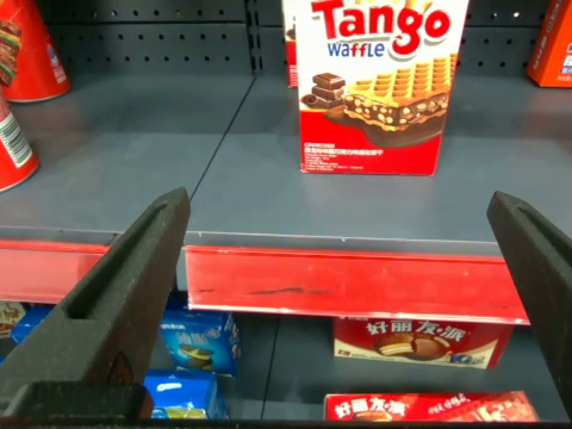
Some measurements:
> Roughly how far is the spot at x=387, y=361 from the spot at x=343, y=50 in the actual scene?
51.2 centimetres
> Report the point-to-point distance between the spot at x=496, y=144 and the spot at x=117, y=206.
29.1 centimetres
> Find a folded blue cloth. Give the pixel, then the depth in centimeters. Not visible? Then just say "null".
null
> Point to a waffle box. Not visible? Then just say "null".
x=373, y=84
